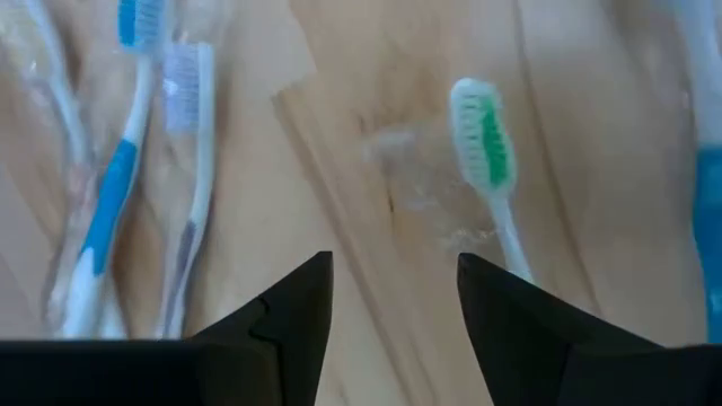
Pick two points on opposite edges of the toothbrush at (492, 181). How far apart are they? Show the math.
Actual size ≈ 1.3 cm
Edges: (472, 186), (516, 176)
Size in the image = √((516 - 472)² + (186 - 176)²) = 45 px
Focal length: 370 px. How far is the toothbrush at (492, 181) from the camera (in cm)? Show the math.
Depth = focal length × actual size / size in the image = 370 × 1.3 / 45 = 10.7 cm
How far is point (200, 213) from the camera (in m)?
0.142
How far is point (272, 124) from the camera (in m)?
0.130
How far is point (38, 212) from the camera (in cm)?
18.5
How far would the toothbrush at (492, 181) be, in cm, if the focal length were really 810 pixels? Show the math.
Depth = focal length × actual size / size in the image = 810 × 1.3 / 45 = 23.4 cm
